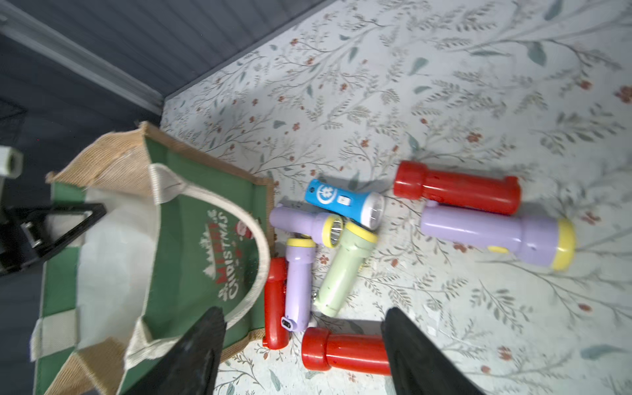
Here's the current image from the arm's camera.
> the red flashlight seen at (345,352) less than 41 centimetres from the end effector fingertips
Yes
